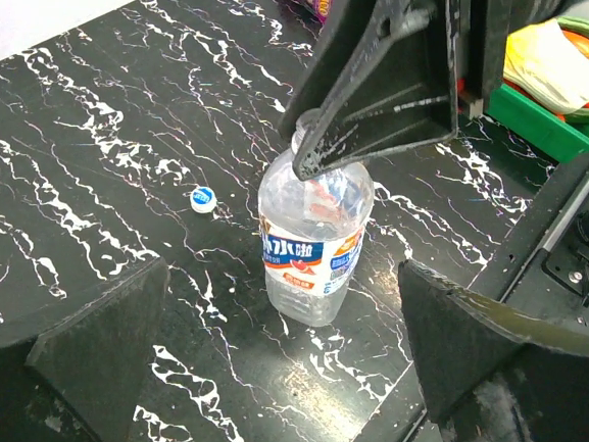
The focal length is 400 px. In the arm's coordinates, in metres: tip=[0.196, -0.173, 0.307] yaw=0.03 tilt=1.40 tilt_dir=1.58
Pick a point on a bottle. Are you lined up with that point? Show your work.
Bottle: at (311, 219)
Going straight down, the gripper lands at: (257, 383)
Error right in the picture: about 0.023 m
Error up in the picture: about 0.057 m
Picture right, in the arm's axes = (cos(yaw), sin(yaw)) = (cos(0.03), sin(0.03)) = (1.000, 0.030)
Picture up, in the arm's axes = (-sin(yaw), cos(yaw)) = (-0.030, 1.000)
Move = error right * picture right + error up * picture up = 0.023 * (1.000, 0.030) + 0.057 * (-0.030, 1.000) = (0.021, 0.058) m
Goal = tip + move = (0.196, -0.173) + (0.021, 0.058) = (0.217, -0.115) m
Length of the move = sqrt(0.021^2 + 0.058^2) = 0.062 m
Lined up (within 0.02 m)? 0.062 >= 0.02, so no
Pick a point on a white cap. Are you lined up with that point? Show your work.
White cap: at (203, 197)
Going straight down, the gripper lands at: (257, 383)
Error right in the picture: about -0.075 m
Error up in the picture: about 0.209 m
Picture right, in the arm's axes = (cos(yaw), sin(yaw)) = (cos(0.03), sin(0.03)) = (1.000, 0.030)
Picture up, in the arm's axes = (-sin(yaw), cos(yaw)) = (-0.030, 1.000)
Move = error right * picture right + error up * picture up = -0.075 * (1.000, 0.030) + 0.209 * (-0.030, 1.000) = (-0.081, 0.207) m
Goal = tip + move = (0.196, -0.173) + (-0.081, 0.207) = (0.115, 0.034) m
Length of the move = sqrt((-0.081)^2 + 0.207^2) = 0.222 m
Lined up (within 0.02 m)? 0.222 >= 0.02, so no
